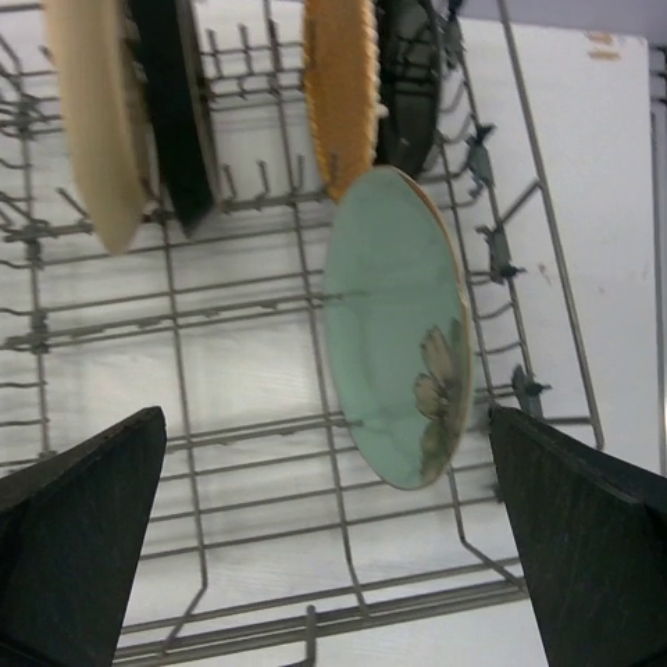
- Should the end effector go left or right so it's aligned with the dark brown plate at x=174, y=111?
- The dark brown plate at x=174, y=111? left.
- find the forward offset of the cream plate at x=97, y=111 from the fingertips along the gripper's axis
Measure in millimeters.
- About 201 mm along the axis.
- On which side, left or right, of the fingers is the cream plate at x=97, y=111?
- That's left.
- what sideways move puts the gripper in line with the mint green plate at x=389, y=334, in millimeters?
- Estimate: 40 mm right.
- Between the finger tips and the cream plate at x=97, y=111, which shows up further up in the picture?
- The cream plate at x=97, y=111 is further up in the picture.
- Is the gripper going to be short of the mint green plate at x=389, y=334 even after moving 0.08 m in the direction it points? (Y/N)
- Y
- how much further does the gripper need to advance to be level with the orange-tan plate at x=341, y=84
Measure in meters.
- Approx. 0.292 m.
